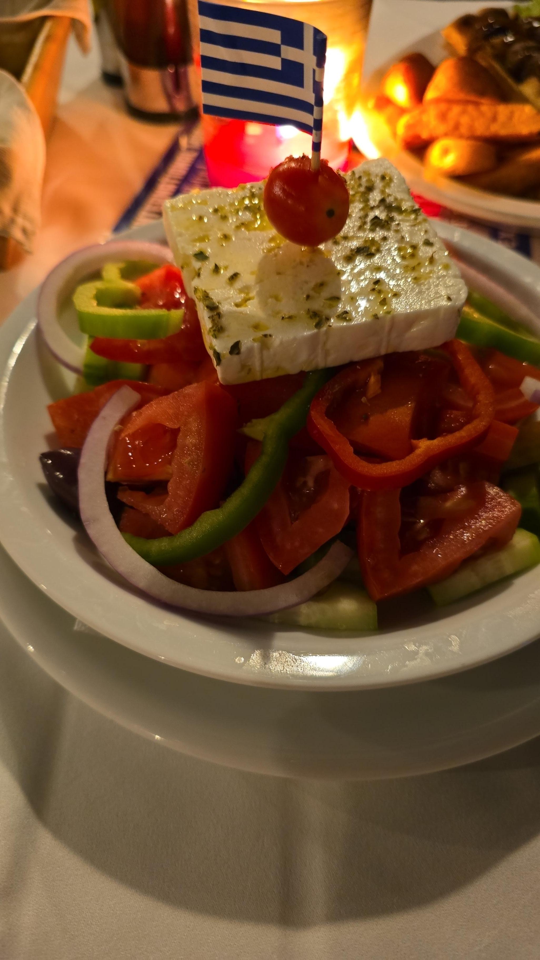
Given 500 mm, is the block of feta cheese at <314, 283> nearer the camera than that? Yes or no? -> Yes
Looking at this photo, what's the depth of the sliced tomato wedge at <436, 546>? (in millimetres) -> 257 mm
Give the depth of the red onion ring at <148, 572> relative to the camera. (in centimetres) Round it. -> 25 cm
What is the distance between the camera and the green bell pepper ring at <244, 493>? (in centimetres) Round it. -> 25 cm
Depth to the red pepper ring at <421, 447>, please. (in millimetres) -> 256 mm
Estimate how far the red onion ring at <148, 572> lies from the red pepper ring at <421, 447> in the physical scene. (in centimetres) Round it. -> 10 cm
